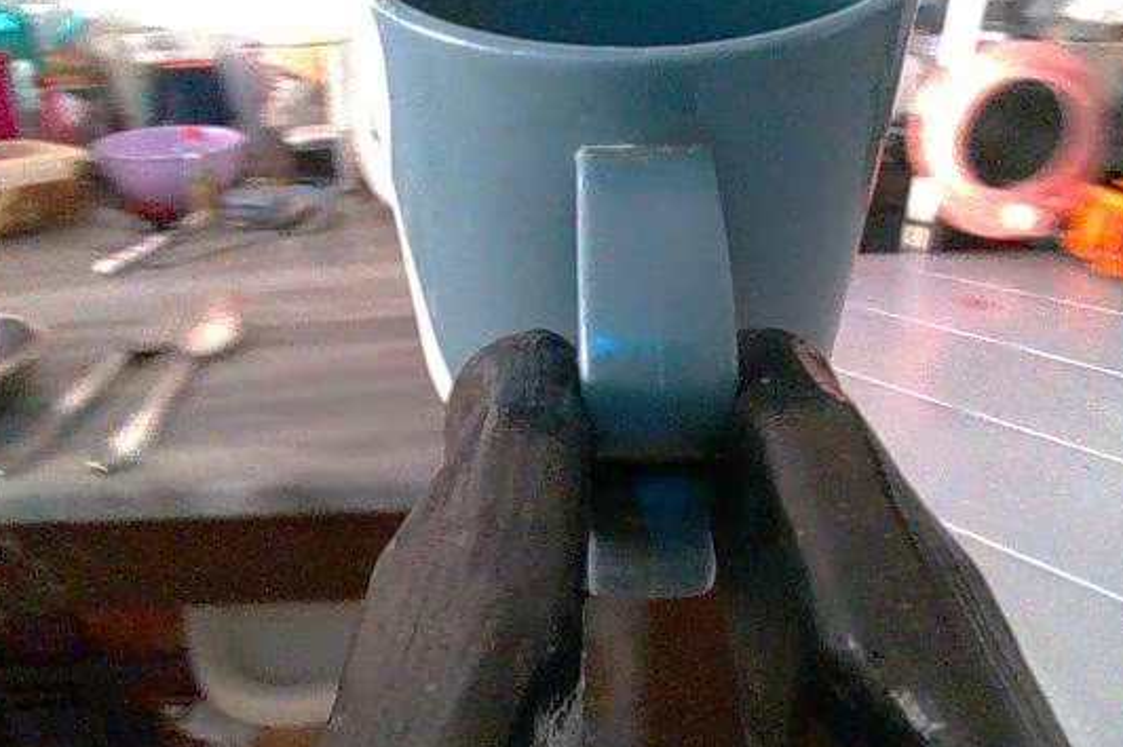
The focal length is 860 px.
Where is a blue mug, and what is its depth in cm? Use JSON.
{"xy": [644, 55], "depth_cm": 8.8}
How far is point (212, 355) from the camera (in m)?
0.524
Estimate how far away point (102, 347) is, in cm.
53.9
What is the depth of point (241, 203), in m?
0.857
